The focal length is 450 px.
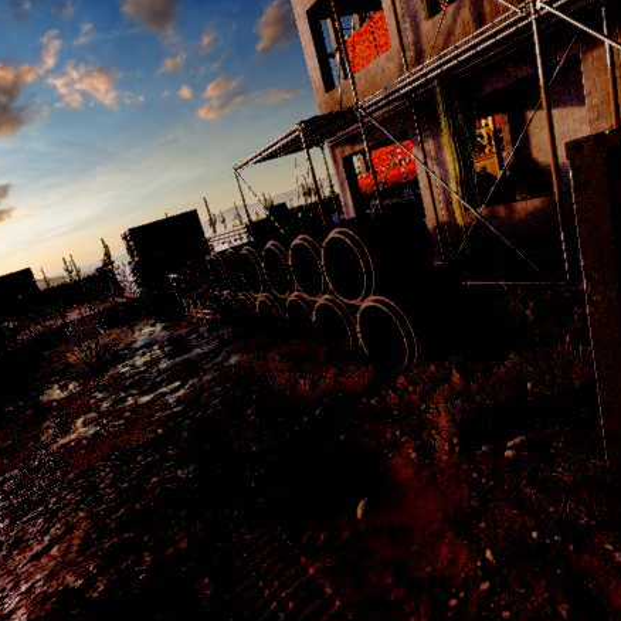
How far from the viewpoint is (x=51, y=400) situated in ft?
37.0

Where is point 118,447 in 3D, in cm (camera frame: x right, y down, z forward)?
(-319, 227, 701)

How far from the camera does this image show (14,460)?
7.65 m

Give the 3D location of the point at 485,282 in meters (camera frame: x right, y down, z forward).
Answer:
(3.19, -0.47, 9.01)

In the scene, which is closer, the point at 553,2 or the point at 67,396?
the point at 553,2

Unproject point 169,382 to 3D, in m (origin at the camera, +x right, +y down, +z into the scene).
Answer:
(-3.23, 1.64, 9.86)

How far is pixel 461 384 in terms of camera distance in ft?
19.3

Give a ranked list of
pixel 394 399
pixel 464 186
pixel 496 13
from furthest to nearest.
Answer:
pixel 464 186 → pixel 496 13 → pixel 394 399

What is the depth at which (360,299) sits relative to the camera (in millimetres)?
7131

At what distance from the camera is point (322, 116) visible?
993cm

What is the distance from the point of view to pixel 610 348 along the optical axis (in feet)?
11.0

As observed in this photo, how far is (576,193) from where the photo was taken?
320cm

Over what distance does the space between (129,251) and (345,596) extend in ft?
134

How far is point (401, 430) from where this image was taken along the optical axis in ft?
17.0

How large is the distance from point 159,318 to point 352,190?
9.88 metres

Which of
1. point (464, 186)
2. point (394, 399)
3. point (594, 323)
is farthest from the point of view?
point (464, 186)

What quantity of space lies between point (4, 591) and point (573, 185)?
5997 millimetres

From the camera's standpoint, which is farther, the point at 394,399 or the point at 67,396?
the point at 67,396

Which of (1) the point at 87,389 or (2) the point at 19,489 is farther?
(1) the point at 87,389

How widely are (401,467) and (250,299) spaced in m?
6.84

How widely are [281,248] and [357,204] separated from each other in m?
6.23

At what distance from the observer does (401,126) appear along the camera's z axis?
11.6 m

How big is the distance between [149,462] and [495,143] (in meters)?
21.5
